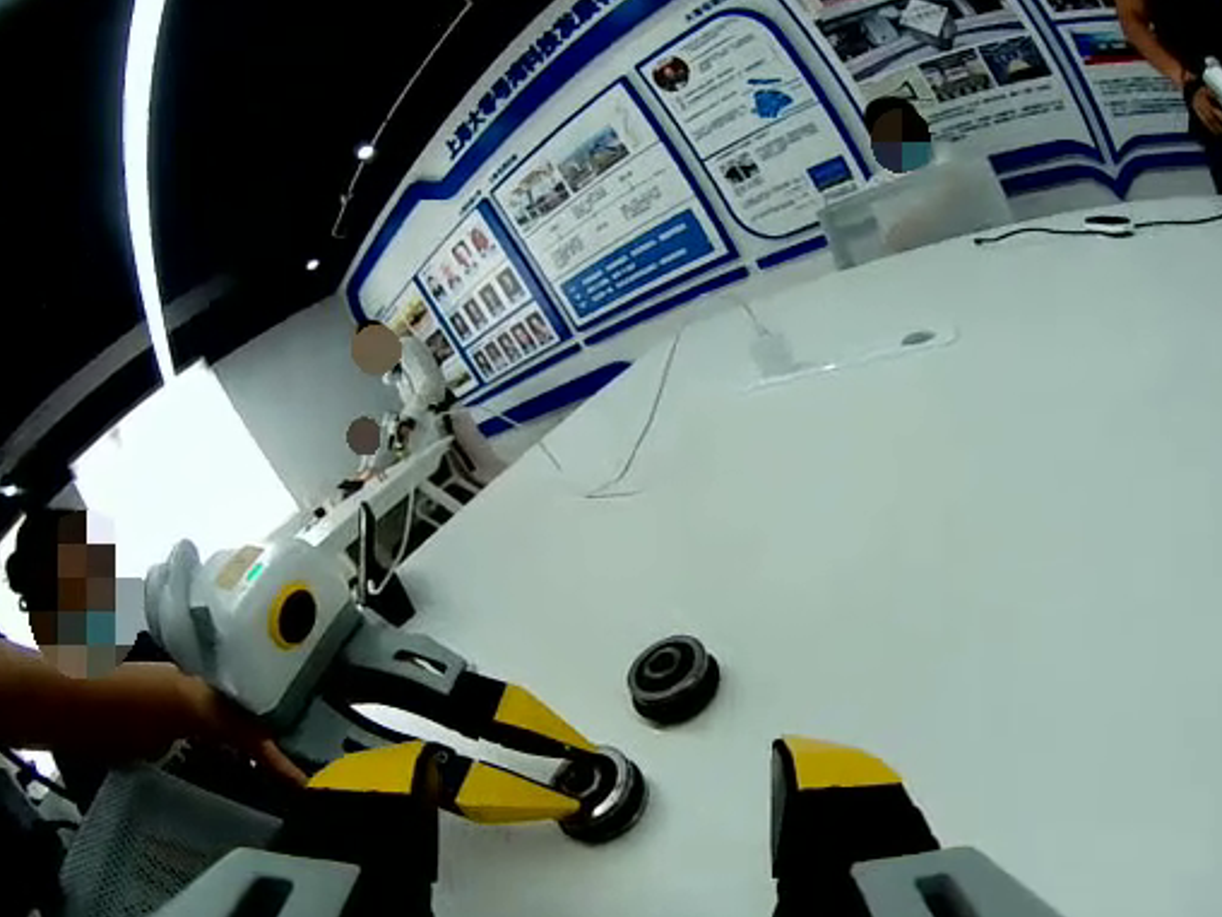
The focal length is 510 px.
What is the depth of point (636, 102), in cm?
177.3
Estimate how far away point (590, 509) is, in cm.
50.9
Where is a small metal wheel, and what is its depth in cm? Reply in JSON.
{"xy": [672, 679], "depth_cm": 21.8}
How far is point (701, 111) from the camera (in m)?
1.675
